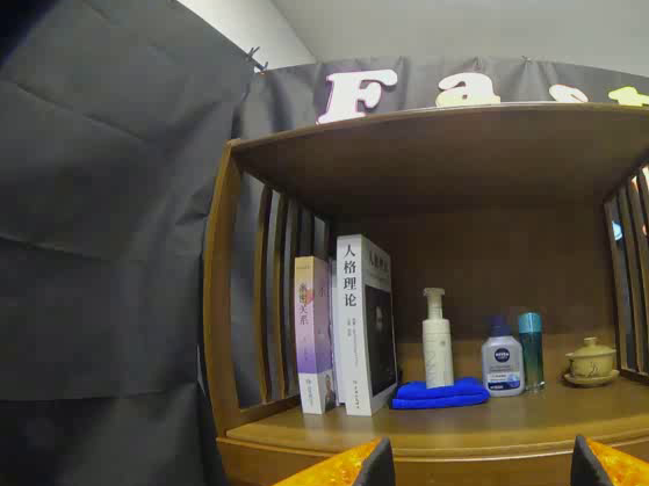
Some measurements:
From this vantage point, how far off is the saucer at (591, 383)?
Looks like 41.0 cm.
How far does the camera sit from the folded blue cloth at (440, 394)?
It's roughly 45.3 cm from the lens.
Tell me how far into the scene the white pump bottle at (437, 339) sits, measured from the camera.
53.1 cm.
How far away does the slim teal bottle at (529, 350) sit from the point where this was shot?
48.1 cm, roughly.
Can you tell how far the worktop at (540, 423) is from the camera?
Close to 30.4 cm.
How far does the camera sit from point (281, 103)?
The camera is 133.6 cm from point (281, 103).
